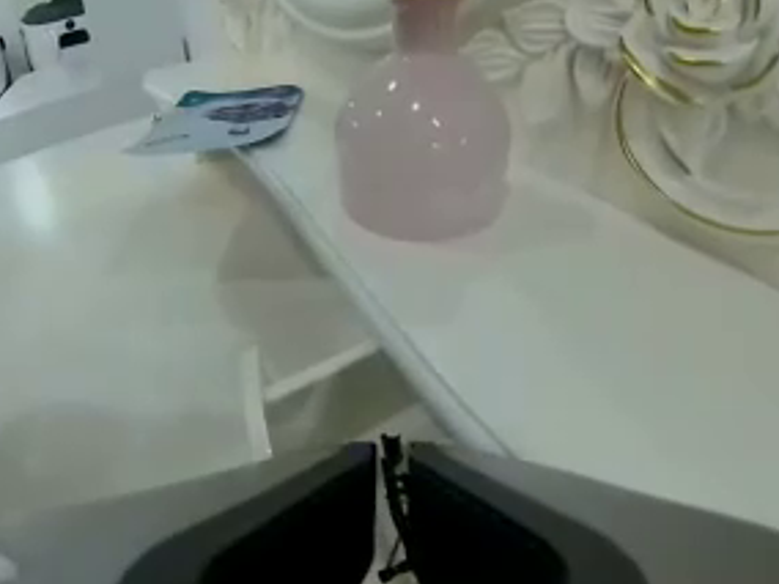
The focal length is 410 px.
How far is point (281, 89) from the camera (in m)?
0.358
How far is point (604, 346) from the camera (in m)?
0.125
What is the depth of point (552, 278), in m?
0.151
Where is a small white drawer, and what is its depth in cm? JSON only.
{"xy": [330, 409], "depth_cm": 18.6}
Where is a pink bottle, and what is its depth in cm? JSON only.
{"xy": [421, 141], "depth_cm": 15.2}
